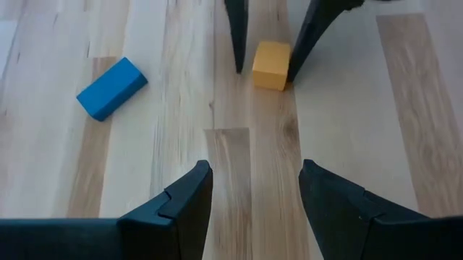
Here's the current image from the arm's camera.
(1) Should a planner that only sees the left half of the picture be able to grasp the blue block at pixel [105, 94]?
Solution: yes
(2) Loading items starting from the right side of the image, is the orange block at pixel [270, 66] loaded after or before the blue block at pixel [105, 94]?
Solution: before
